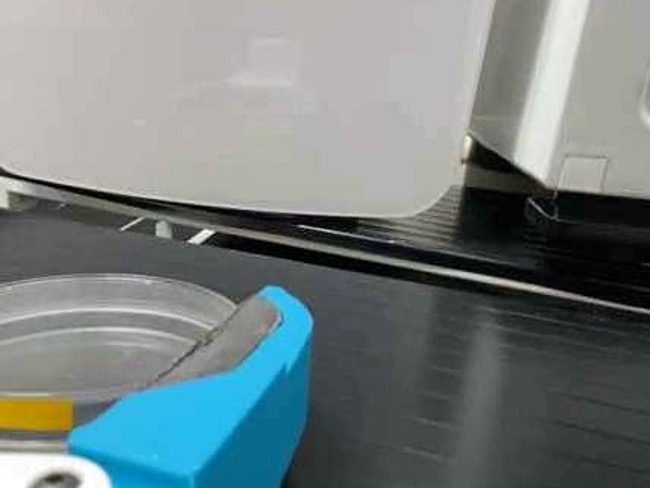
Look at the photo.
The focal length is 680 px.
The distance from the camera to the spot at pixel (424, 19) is 13 in.
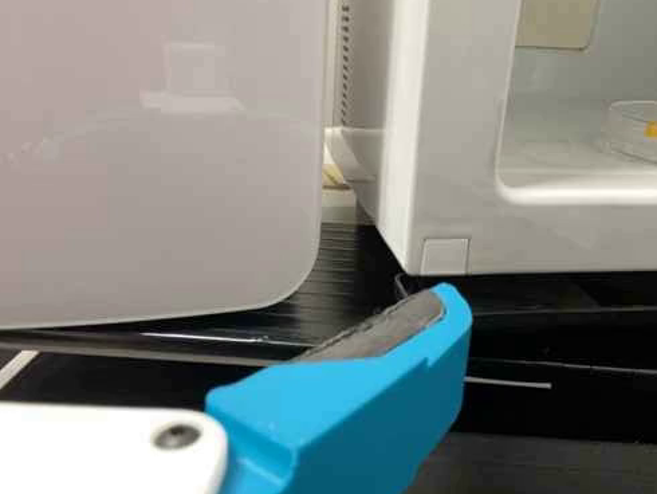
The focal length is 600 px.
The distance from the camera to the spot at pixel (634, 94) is 19 in.
